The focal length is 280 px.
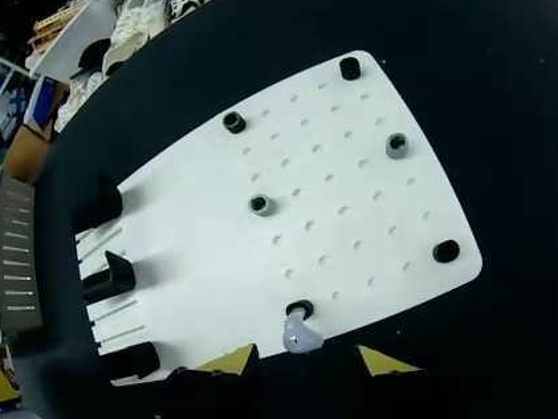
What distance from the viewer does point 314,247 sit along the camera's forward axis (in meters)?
0.146

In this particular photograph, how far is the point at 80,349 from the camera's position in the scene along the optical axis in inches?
8.55

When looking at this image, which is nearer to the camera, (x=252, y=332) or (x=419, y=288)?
(x=419, y=288)

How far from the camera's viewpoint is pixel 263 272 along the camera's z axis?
0.503 feet

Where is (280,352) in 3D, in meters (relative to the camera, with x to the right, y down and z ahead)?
(0.000, 0.079, 0.142)

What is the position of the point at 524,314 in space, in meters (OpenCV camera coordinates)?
(0.137, 0.055, 0.104)

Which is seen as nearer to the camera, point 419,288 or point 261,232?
point 419,288

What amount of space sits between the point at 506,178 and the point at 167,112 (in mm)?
256

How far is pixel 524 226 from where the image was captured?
0.374ft

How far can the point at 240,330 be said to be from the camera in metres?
0.151

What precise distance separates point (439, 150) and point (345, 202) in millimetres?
65

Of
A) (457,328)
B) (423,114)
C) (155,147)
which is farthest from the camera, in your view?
(155,147)

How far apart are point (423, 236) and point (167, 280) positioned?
0.161 metres

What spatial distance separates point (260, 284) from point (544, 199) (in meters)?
0.181

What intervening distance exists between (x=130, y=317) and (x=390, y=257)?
190mm

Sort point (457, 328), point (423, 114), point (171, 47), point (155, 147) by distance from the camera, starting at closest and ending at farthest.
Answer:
point (457, 328) < point (423, 114) < point (155, 147) < point (171, 47)

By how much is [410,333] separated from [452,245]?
0.053m

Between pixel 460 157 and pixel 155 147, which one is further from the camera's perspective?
pixel 155 147

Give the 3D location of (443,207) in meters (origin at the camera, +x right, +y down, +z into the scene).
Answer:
(0.085, -0.003, 0.127)

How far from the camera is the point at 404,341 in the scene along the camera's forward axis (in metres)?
0.126

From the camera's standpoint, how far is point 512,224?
11.7 cm

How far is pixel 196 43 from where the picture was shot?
0.763ft

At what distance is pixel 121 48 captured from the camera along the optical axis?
55.7 centimetres
